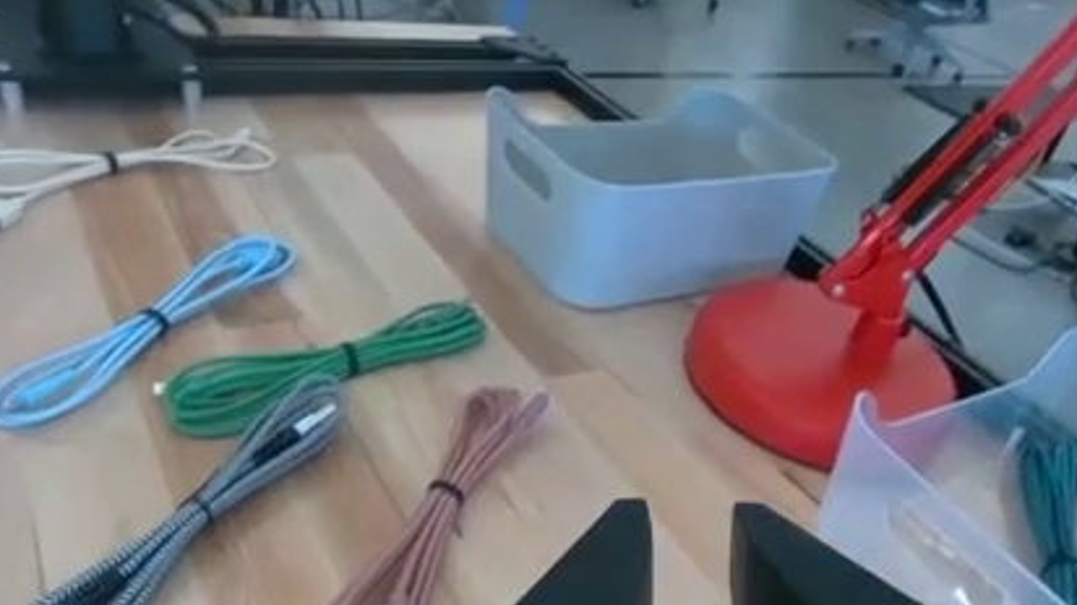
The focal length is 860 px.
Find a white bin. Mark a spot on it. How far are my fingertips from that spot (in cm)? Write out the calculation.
Where the fingertips would meet: pixel (693, 537), depth ≈ 10.9 cm
White bin: pixel (653, 207), depth ≈ 45.1 cm
Forward = object depth - fingertip depth = 45.1 - 10.9 = 34.2 cm
Right of the fingertips ≈ 1.2 cm
Down from the fingertips ≈ -11.6 cm
Distance = √(forward² + right² + down²) = √(34.2² + 1.2² + (-11.6)²) = 36.1 cm
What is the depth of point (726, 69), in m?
4.225
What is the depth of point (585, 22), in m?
4.262
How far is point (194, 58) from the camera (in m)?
0.623
